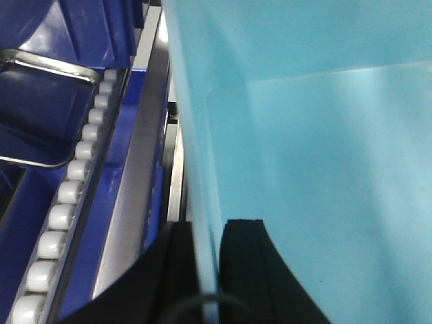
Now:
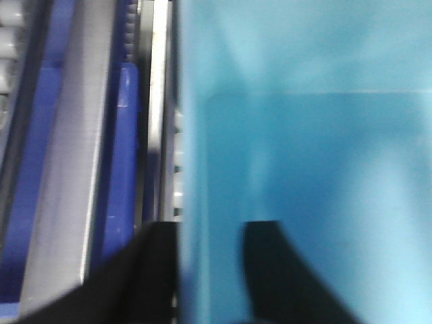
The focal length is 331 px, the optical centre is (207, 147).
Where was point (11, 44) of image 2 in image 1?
[89, 151]
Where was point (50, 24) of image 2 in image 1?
[111, 142]
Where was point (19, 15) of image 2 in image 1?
[95, 134]
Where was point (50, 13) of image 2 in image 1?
[112, 135]
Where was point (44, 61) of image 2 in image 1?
[106, 162]
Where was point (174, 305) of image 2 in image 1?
on the gripper
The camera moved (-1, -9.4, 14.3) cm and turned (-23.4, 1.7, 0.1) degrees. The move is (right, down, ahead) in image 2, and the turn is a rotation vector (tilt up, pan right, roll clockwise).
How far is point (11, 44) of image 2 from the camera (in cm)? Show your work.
In image 1: (89, 151)
Lens distortion: small
With the camera's turn undone = (89, 151) rotated by (23.4, -1.7, -0.1) degrees = (67, 8)
Shift in x = 67 - 11 = 56 px
Pixels from centre = 67 - 207 = -140 px
Depth = (focal length · move right - pixels from centre · move ahead) / shift = (331 · (-1) - (-140) · 14.3) / 56 = (-331 - (-2002)) / 56 = 1671 / 56 = 29.8 cm
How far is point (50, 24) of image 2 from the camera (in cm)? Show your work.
In image 1: (111, 142)
Lens distortion: small
With the camera's turn undone = (111, 142) rotated by (23.4, -1.7, -0.1) degrees = (90, -3)
Shift in x = 90 - 50 = 40 px
Pixels from centre = 90 - 207 = -117 px
Depth = (focal length · move right - pixels from centre · move ahead) / shift = (331 · (-1) - (-117) · 14.3) / 40 = (-331 - (-1673.1)) / 40 = 1342.1 / 40 = 33.6 cm
